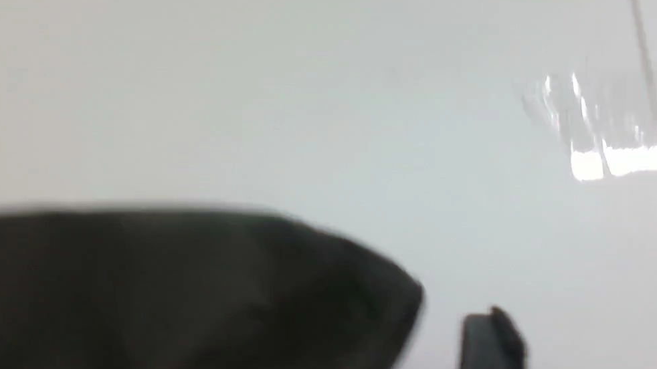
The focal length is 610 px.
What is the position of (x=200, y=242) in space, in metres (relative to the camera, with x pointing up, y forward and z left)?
(-0.023, 0.248, 0.051)

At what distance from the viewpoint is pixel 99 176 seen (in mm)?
250

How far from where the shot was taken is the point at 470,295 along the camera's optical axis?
25.3cm

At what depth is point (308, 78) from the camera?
261mm

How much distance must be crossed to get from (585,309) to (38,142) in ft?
0.775

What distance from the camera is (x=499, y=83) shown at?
266 mm

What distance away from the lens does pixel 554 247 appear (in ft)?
0.846

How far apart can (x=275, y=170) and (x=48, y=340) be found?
108 mm

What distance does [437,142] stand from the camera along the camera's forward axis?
0.857 ft

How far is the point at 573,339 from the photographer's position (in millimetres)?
253

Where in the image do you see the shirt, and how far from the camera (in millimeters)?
(152, 317), 241 millimeters

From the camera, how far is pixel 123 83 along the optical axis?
10.07 inches

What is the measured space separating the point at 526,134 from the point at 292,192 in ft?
0.350

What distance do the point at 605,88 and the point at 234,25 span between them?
16.6cm

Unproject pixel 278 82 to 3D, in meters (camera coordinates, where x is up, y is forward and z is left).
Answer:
(0.043, 0.260, 0.021)
